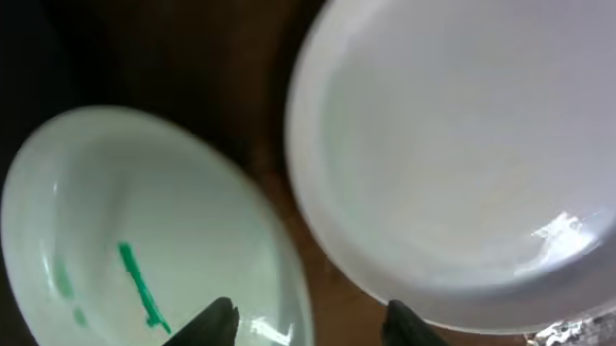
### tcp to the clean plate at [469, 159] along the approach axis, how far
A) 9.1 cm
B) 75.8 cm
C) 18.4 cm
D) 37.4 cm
A

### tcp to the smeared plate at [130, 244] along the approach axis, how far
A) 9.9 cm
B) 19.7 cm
A

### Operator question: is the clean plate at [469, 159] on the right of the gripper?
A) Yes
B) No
A

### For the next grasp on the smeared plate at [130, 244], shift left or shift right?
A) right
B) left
B

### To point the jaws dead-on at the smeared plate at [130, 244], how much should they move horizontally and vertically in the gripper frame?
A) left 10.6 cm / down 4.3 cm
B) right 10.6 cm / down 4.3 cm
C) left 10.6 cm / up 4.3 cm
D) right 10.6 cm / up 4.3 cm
A

